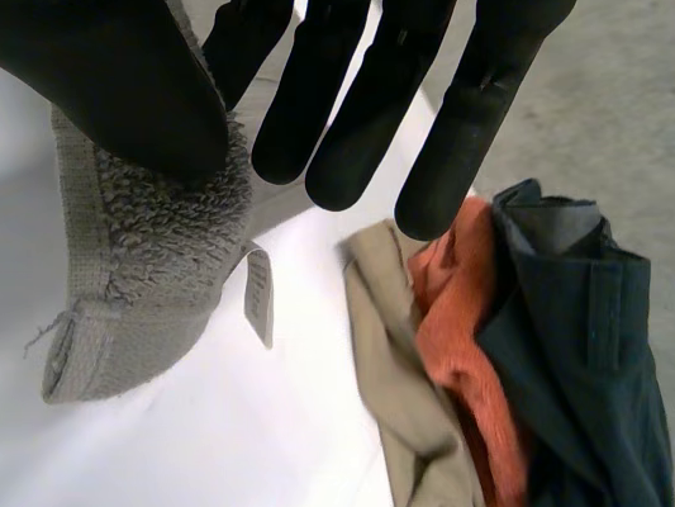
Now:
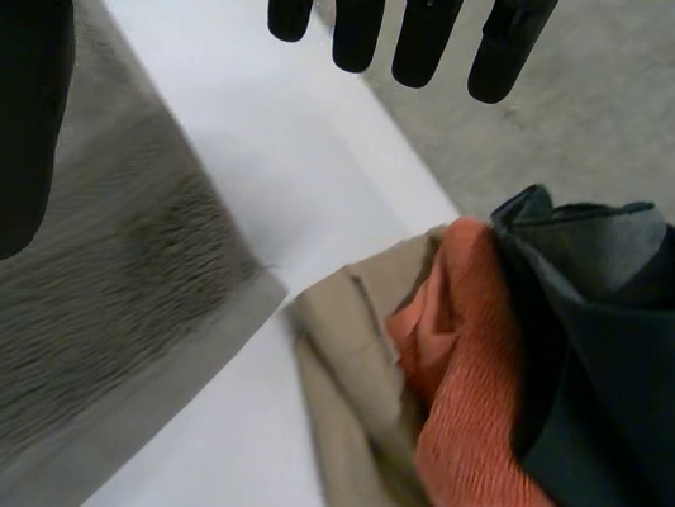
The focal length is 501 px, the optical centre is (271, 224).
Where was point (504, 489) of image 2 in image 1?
[464, 352]
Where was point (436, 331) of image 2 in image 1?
[440, 268]
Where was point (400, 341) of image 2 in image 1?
[415, 273]
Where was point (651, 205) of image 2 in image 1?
[593, 203]
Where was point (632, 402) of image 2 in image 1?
[540, 307]
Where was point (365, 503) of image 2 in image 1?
[380, 366]
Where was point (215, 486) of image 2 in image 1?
[295, 337]
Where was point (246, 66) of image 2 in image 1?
hidden
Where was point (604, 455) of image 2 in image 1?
[522, 337]
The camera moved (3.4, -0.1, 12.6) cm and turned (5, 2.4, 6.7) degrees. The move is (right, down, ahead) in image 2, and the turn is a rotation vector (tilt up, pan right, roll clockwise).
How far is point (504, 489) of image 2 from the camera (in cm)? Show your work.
Match in image 1: (464, 352)
Lens distortion: small
Without the rotation = (464, 352) rotated by (-5, -2.4, -6.7) degrees = (461, 375)
Parallax in y = 375 - 489 = -114 px
Pixels from centre = 375 - 224 = 151 px
Depth = (focal length · move down - pixels from centre · move ahead) / parallax = (501 · (-0.1) - 151 · 12.6) / (-114) = (-50.1 - 1902.6) / (-114) = -1952.7 / (-114) = 17.1 cm
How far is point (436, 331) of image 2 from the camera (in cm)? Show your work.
Match in image 1: (440, 268)
Lens distortion: small
Without the rotation = (440, 268) rotated by (-5, -2.4, -6.7) degrees = (425, 293)
Parallax in y = 293 - 331 = -38 px
Pixels from centre = 293 - 224 = 69 px
Depth = (focal length · move down - pixels from centre · move ahead) / parallax = (501 · (-0.1) - 69 · 12.6) / (-38) = (-50.1 - 869.4) / (-38) = -919.5 / (-38) = 24.2 cm
